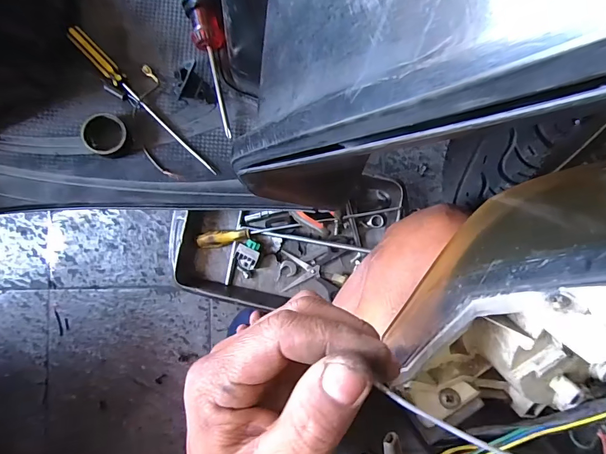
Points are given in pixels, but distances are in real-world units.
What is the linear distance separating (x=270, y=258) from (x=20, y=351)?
47.8 centimetres

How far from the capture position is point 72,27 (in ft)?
1.121

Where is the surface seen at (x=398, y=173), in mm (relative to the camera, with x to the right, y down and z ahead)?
(160, -89, 610)

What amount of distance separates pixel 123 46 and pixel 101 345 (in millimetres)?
501

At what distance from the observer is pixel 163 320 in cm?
63.2

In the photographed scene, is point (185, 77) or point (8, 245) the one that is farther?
point (8, 245)

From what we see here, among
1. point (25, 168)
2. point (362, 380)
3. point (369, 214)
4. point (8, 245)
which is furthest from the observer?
point (8, 245)

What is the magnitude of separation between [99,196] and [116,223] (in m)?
0.323

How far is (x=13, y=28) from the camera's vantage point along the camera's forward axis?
0.312 meters

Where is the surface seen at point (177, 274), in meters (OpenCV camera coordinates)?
(-0.200, 0.076, 0.584)

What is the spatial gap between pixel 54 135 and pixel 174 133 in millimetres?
111

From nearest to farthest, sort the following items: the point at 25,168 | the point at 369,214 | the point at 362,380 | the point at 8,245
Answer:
the point at 362,380 → the point at 25,168 → the point at 369,214 → the point at 8,245

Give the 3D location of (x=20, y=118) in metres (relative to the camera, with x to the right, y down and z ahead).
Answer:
(-0.267, -0.103, 0.346)

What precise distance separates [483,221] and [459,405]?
10.6cm

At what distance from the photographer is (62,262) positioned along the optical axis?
650mm

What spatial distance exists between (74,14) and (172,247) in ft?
1.112

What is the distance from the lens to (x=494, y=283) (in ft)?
0.549

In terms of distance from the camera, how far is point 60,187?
340 mm

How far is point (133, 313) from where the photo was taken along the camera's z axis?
633mm

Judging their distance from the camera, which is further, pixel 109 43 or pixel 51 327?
pixel 51 327

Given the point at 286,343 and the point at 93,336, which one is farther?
the point at 93,336

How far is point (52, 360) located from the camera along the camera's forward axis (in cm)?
64.4

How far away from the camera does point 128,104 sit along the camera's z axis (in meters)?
0.357
